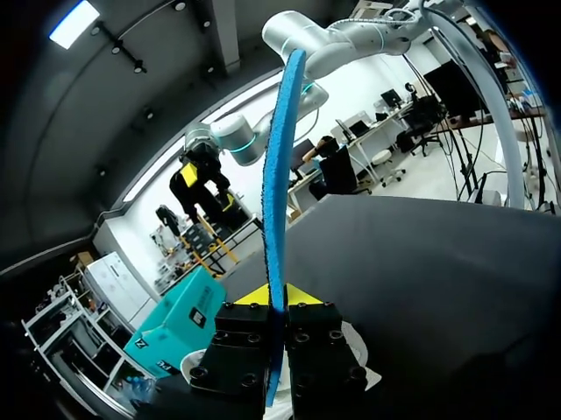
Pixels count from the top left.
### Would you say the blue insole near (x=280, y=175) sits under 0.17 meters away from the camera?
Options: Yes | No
Yes

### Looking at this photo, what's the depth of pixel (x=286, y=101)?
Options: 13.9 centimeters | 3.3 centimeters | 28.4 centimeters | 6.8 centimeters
6.8 centimeters

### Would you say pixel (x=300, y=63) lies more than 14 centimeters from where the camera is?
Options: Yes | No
No

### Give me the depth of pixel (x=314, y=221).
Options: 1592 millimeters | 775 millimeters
775 millimeters

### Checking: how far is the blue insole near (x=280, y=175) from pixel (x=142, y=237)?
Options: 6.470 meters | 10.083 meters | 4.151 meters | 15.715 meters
4.151 meters

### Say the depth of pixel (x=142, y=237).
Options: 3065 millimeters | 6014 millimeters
3065 millimeters

